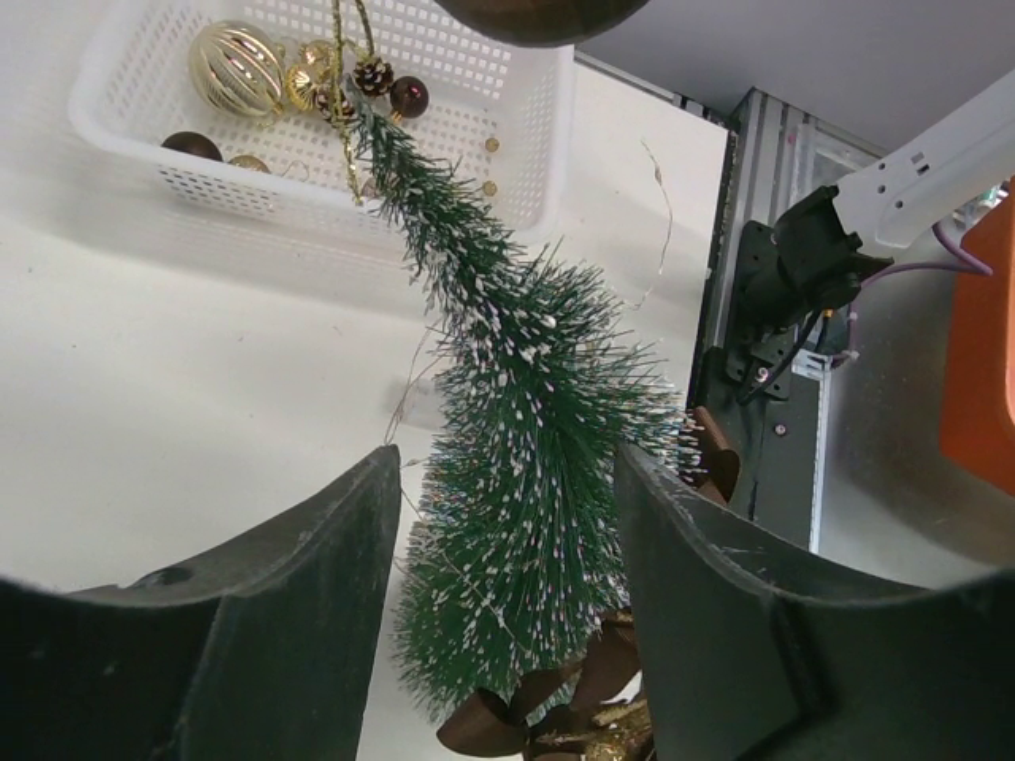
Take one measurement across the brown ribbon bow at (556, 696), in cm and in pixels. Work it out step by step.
Physical span ≈ 6.1 cm
Opposite edges: (453, 714), (627, 685)
Apparent span = √((627 - 453)² + (714 - 685)²) = 176 px
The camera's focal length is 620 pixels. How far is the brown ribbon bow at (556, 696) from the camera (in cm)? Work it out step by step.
Distance = focal length · physical span / apparent span = 620 · 6.1 / 176 = 21.5 cm
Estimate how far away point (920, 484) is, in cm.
60.5
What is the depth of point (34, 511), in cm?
41.4
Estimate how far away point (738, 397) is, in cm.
58.0
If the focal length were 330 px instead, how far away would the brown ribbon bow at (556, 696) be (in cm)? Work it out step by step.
Distance = focal length · physical span / apparent span = 330 · 6.1 / 176 = 11.4 cm
